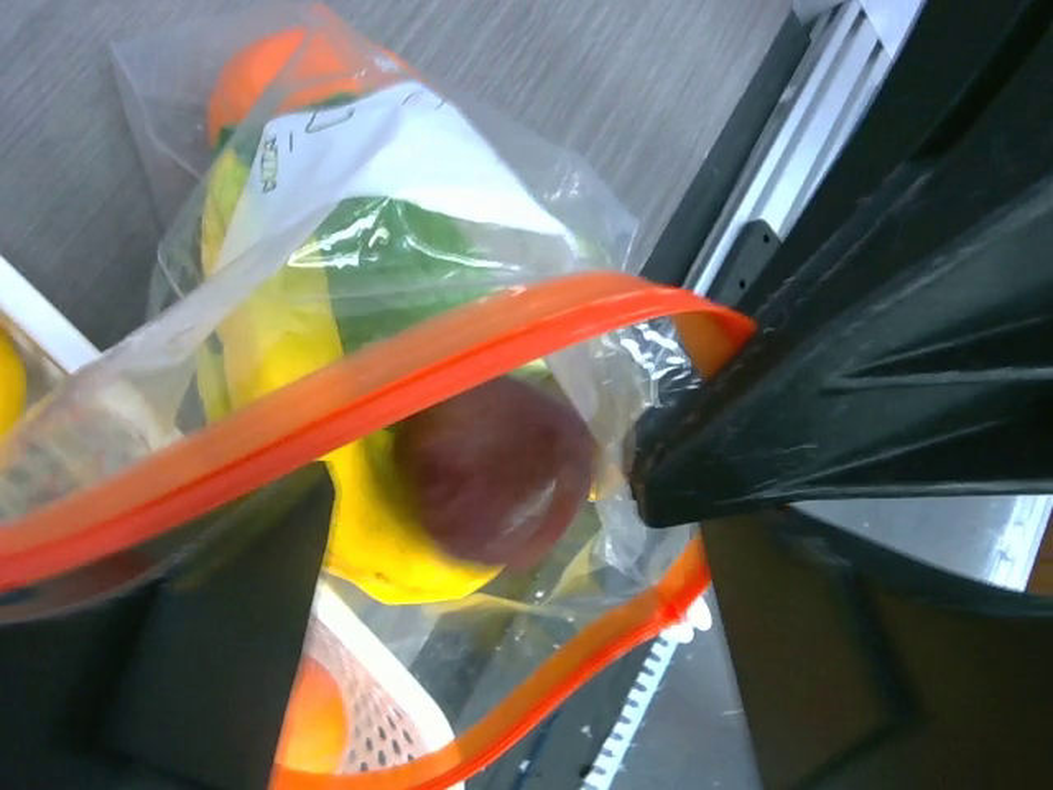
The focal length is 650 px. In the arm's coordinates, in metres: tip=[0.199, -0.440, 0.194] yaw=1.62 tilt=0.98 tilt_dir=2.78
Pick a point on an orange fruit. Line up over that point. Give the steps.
Orange fruit: pixel (313, 741)
Where the gripper would land: (513, 477)
Gap right in the image: about -0.018 m
Gap up in the image: about -0.112 m
Image right, in the arm's axes = (cos(yaw), sin(yaw)) = (cos(1.62), sin(1.62)) = (-0.049, 0.999)
Image up, in the arm's axes = (-sin(yaw), cos(yaw)) = (-0.999, -0.049)
Move = gap right * image right + gap up * image up = -0.018 * (-0.049, 0.999) + (-0.112) * (-0.999, -0.049) = (0.113, -0.012) m
Target = tip + move = (0.199, -0.440) + (0.113, -0.012) = (0.312, -0.452) m
Length of the move = sqrt(0.113^2 + (-0.012)^2) = 0.114 m
Lined up before moving (within 0.02 m)? 0.114 >= 0.02, so no
